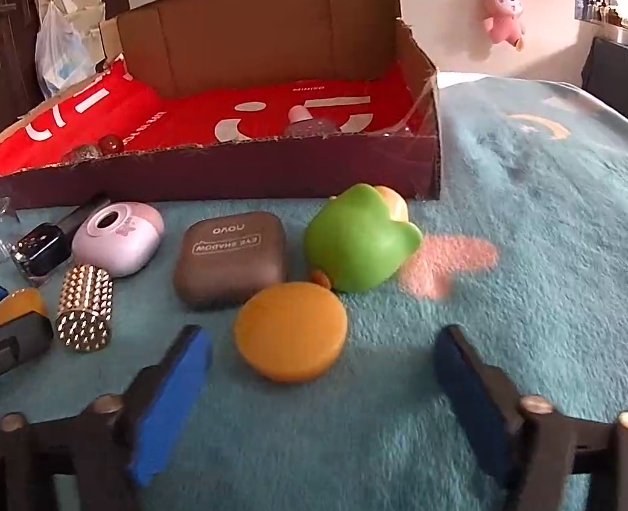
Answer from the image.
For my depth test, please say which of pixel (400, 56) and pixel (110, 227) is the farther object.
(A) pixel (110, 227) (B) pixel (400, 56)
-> B
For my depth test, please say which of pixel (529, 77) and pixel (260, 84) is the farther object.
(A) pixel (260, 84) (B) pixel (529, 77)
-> B
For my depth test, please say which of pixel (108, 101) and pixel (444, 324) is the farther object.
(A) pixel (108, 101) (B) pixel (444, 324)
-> A
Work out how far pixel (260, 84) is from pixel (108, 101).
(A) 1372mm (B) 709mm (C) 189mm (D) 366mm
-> C
